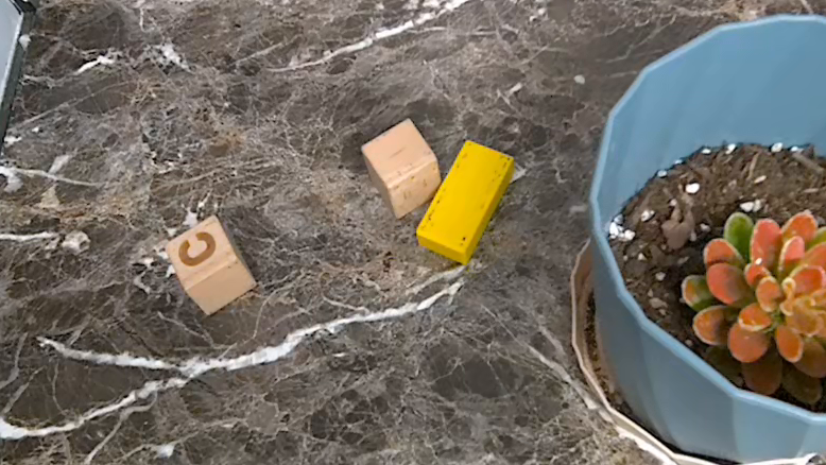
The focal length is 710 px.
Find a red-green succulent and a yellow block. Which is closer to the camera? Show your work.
Red-green succulent: at (787, 325), depth ~ 24.0 cm
Yellow block: at (468, 196), depth ~ 36.6 cm
Compare the depths: 24.0 < 36.6
Closer to the camera: red-green succulent
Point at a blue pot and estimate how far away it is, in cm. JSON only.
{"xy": [801, 81], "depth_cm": 26.7}
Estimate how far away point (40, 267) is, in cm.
40.0
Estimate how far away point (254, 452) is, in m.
0.342
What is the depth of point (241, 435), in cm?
34.6
